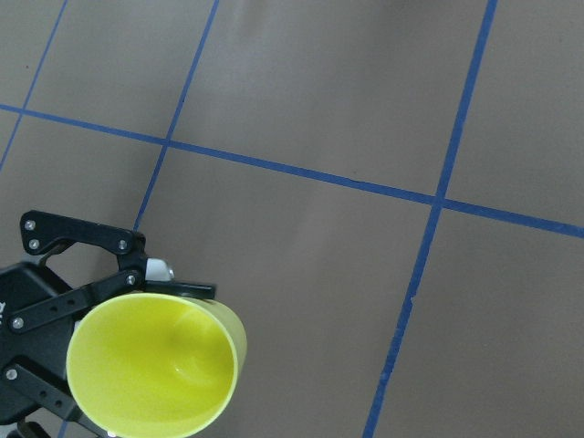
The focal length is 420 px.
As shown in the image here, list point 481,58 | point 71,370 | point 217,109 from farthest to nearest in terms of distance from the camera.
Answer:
point 217,109 > point 481,58 > point 71,370

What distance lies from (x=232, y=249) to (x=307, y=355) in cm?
16.2

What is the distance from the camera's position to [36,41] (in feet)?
2.82

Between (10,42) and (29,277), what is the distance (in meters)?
0.92

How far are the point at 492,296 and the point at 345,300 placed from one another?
145 millimetres

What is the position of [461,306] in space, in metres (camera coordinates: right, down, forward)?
(0.163, 0.086, 0.406)

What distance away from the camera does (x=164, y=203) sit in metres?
0.60

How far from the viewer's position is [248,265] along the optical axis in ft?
1.70

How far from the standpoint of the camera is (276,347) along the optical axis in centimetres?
47.9

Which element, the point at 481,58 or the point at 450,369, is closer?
the point at 450,369

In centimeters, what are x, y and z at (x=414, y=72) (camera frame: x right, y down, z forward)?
(14.0, -16.5, 48.0)

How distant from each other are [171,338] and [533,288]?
0.32 m

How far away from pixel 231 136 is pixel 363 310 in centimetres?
29.5

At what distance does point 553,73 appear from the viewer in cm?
41.6

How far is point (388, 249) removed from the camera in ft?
1.47

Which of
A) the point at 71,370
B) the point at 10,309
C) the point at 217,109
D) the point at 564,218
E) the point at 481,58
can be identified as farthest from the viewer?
the point at 217,109

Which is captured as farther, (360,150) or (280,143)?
(280,143)

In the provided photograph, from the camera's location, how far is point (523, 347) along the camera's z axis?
376mm

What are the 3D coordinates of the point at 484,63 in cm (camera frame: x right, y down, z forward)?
(20.6, -16.4, 44.8)

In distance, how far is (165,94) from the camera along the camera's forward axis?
65.4 centimetres

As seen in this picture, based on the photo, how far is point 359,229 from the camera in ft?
1.53

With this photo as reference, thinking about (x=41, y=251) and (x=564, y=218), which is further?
(x=564, y=218)

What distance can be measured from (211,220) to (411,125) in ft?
0.91
